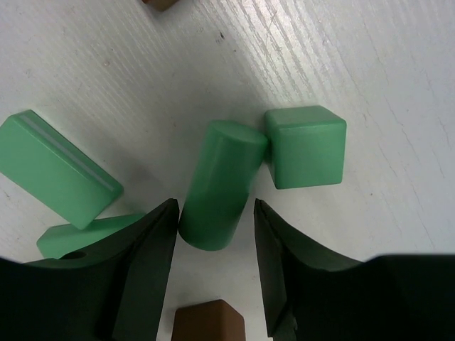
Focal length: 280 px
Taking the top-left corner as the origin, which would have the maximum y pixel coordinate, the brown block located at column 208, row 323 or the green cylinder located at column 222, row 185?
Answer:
The brown block
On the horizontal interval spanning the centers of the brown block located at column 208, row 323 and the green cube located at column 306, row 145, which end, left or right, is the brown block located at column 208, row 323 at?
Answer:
Left
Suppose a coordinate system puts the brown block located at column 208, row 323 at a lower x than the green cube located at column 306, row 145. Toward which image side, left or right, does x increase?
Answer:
Right
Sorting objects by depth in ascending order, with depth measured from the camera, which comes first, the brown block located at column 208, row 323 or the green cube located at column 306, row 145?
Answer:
The green cube
